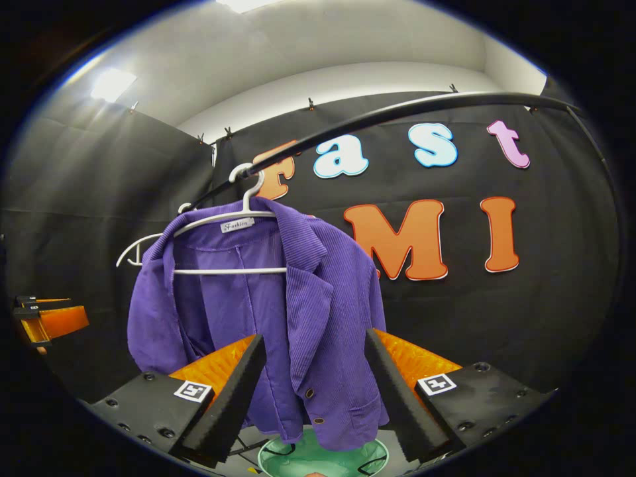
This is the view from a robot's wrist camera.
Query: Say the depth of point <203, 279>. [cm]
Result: 29.0cm.
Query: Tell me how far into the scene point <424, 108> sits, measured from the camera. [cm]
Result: 17.0cm.
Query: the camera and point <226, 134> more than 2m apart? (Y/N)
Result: N.
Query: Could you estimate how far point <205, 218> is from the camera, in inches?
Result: 11.7in.
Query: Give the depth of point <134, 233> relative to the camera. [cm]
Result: 64.2cm.
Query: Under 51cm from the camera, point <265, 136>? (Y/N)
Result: N.
